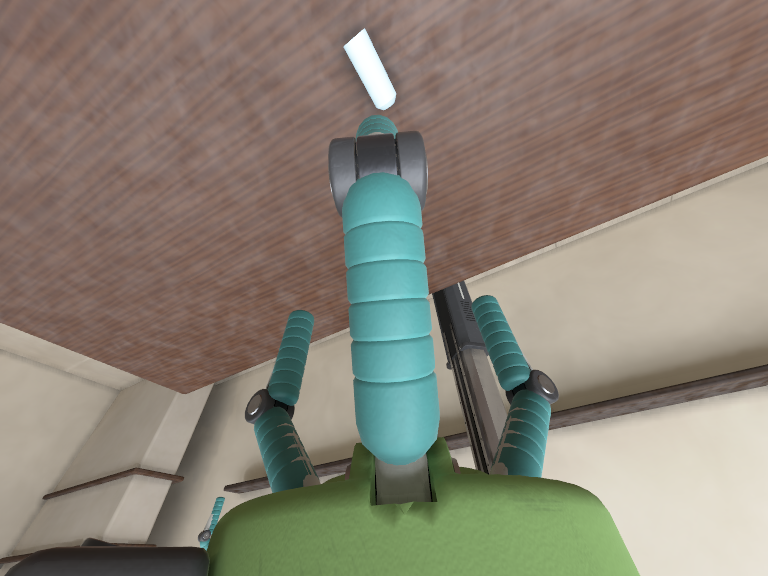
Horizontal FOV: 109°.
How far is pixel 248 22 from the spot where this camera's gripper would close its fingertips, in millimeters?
465

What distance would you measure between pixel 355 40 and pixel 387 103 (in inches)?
3.27

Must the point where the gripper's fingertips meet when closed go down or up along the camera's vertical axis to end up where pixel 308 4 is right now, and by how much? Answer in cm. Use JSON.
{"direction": "up", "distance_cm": 36.6}

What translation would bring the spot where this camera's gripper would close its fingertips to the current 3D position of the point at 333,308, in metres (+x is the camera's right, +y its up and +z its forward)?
(-0.145, -0.067, 0.649)

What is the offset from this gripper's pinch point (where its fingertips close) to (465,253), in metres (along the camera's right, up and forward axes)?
(0.194, 0.074, 0.531)

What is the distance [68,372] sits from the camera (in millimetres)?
2497

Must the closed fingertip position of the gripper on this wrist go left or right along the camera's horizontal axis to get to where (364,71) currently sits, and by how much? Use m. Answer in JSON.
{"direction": "left", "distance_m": 0.030}

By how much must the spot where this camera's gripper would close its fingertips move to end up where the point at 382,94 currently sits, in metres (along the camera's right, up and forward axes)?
(-0.004, 0.277, 0.274)

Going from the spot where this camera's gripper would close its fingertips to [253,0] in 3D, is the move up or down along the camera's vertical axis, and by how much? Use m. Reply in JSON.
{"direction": "up", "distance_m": 0.367}

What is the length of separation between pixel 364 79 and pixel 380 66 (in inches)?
1.08

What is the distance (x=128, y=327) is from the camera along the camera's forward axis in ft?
2.634

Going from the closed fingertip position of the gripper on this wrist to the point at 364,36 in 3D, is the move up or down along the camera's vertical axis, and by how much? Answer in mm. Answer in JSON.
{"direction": "up", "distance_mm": 325}

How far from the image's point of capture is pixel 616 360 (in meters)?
1.212

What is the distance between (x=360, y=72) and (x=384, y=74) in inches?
1.36

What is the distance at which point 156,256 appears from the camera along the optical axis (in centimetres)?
63.4

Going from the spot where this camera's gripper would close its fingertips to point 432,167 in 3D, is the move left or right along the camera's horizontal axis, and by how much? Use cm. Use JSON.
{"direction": "right", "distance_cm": 8.9}

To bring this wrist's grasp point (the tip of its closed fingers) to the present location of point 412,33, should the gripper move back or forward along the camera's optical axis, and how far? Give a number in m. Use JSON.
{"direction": "forward", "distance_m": 0.256}

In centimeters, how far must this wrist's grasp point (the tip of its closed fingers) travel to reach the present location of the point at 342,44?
43.2

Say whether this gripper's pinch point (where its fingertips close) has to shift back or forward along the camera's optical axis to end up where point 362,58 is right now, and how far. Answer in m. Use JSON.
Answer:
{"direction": "forward", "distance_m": 0.245}

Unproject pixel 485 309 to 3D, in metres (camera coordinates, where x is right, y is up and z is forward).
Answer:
(0.051, -0.011, 0.139)
